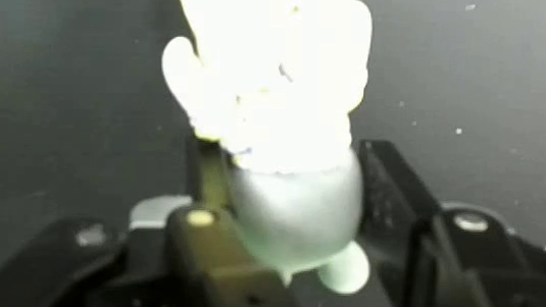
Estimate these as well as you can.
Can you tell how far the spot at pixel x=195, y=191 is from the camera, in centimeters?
Roughly 15 cm
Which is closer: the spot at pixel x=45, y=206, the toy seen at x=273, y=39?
The toy seen at x=273, y=39
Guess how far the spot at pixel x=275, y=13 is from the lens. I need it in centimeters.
Roughly 15 cm
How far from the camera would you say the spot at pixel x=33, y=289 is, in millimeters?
Roughly 103 mm
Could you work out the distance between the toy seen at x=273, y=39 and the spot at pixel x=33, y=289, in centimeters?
Roughly 7 cm
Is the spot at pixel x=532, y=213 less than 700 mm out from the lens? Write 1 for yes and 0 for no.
1
